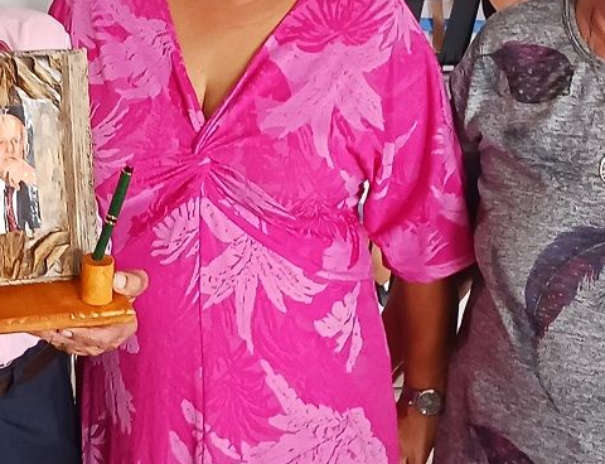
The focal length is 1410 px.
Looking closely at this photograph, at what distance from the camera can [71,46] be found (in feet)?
5.75

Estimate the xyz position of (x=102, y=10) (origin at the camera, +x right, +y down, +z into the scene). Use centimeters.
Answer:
(-25, -28, 176)

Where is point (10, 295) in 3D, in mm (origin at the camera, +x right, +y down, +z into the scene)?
(-304, 67, 1452)

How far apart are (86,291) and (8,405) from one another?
0.92 feet

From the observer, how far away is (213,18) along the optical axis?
5.82 ft

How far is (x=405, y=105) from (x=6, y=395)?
0.60 meters

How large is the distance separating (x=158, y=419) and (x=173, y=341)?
0.10 m

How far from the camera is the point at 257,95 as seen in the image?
1.72 metres

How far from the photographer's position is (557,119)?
1.61 meters

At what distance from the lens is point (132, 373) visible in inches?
68.4

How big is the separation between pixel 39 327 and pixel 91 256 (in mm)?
126

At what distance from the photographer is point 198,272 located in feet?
5.60

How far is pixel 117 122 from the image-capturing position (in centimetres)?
173

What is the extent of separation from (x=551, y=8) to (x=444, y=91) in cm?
16

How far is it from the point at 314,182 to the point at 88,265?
382 millimetres

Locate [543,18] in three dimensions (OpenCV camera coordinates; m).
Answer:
(0.28, -0.25, 1.69)

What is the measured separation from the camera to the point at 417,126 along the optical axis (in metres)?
1.75

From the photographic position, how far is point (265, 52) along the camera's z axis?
1724 mm
